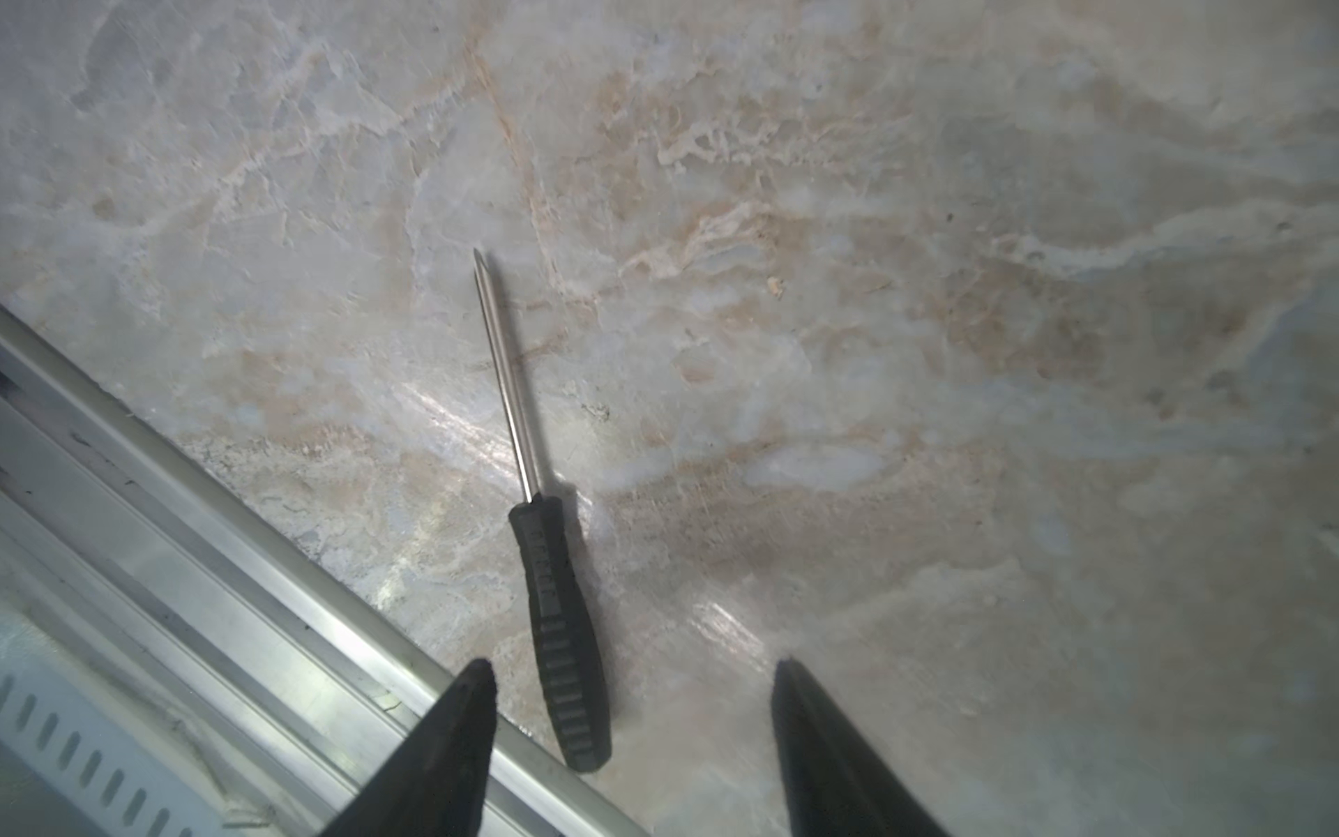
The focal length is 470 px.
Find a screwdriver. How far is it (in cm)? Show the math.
Pixel: (560, 617)
Edge pixels: (508, 515), (562, 504)
Apparent span = sqrt((562 - 508)**2 + (515 - 504)**2) = 55 px
True span ~ 1.6 cm
Distance = focal length * true span / apparent span = 470 * 1.6 / 55 = 13.7 cm
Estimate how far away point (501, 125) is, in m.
0.138
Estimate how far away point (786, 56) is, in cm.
12.6
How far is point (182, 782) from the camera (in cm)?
17.1
